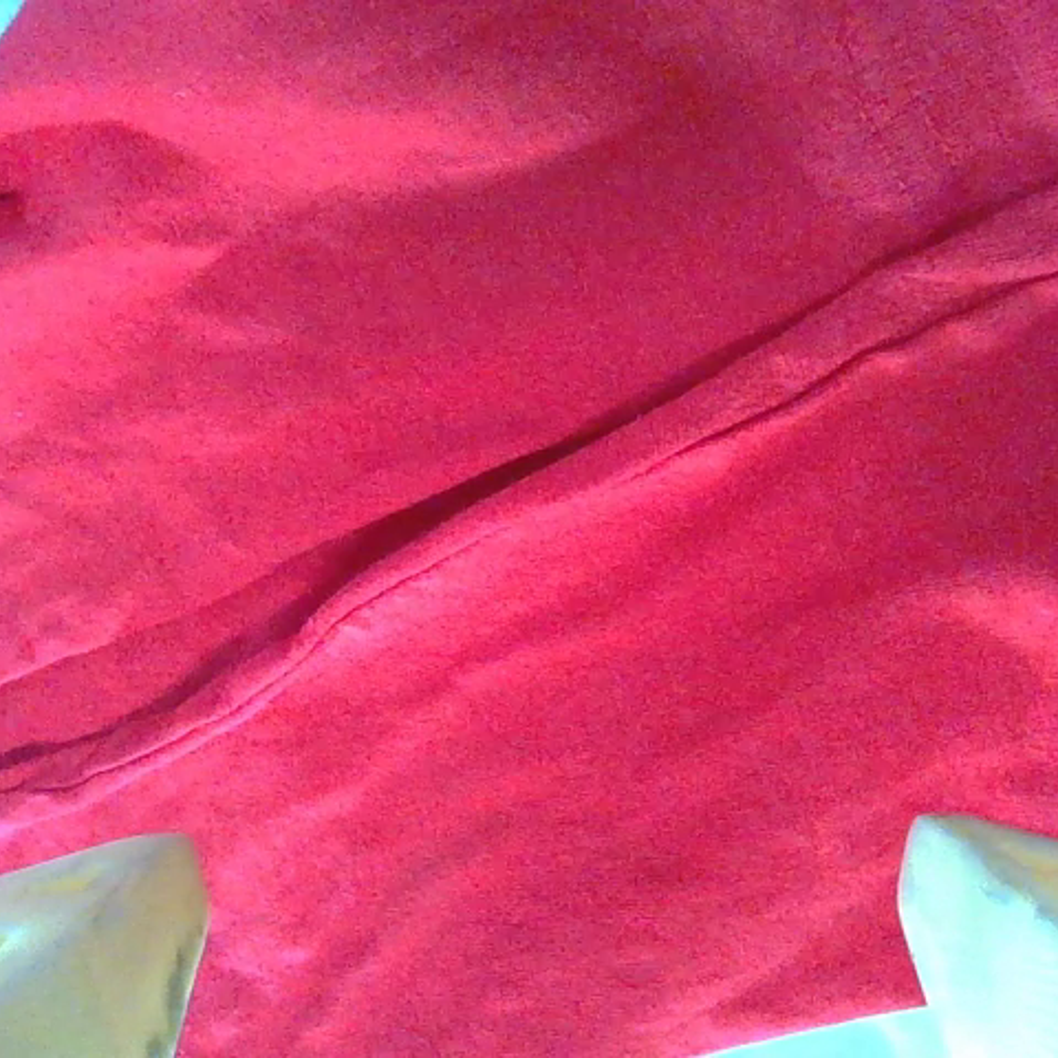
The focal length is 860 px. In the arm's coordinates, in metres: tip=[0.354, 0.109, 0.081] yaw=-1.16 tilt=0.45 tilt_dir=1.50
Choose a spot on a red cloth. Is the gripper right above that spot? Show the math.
Red cloth: pixel (521, 472)
Going straight down, the gripper lands at: (693, 654)
Error right in the picture ~ -0.031 m
Error up in the picture ~ 0.031 m
Picture right, in the arm's axes = (cos(yaw), sin(yaw)) = (cos(-1.16), sin(-1.16)) = (0.399, -0.917)
Picture up, in the arm's axes = (-sin(yaw), cos(yaw)) = (0.917, 0.399)
Move = error right * picture right + error up * picture up = -0.031 * (0.399, -0.917) + 0.031 * (0.917, 0.399) = (0.016, 0.041) m
New position = tip + move = (0.354, 0.109) + (0.016, 0.041) = (0.370, 0.150) m
Distance to move = sqrt(0.016**2 + 0.041**2) = 0.044 m
Lined up (within 0.02 m)? 0.044 >= 0.02, so no
